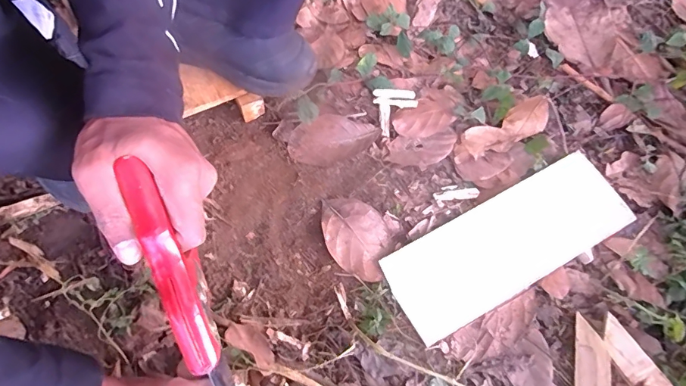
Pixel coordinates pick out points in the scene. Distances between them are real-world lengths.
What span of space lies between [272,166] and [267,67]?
0.425ft

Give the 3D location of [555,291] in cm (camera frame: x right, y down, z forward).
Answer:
(24.8, 11.5, 50.8)

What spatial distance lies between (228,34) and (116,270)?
0.987 feet

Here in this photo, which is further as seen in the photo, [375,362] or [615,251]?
[615,251]

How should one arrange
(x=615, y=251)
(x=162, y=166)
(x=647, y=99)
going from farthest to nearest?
1. (x=647, y=99)
2. (x=615, y=251)
3. (x=162, y=166)

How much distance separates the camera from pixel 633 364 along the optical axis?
0.466m

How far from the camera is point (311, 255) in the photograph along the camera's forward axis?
530 mm

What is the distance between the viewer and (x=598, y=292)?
50.5 centimetres

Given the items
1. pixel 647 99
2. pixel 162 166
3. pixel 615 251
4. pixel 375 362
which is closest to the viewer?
pixel 162 166

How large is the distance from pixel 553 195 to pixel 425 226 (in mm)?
170

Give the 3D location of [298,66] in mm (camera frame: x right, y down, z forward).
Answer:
(-54, -153, 526)

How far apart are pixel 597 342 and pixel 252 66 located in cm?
49.8

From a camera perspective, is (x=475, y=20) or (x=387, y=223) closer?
(x=387, y=223)

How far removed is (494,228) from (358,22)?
36.1 cm

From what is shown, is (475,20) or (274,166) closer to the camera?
(274,166)

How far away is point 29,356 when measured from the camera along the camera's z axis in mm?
280

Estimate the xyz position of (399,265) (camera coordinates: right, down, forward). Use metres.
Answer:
(0.067, 0.086, 0.518)

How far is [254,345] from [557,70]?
56.7 cm

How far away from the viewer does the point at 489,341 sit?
18.96 inches

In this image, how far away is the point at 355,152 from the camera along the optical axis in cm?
58.1

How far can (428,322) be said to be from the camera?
0.493 metres

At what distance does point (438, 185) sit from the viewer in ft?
1.857

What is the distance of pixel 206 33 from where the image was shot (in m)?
0.503
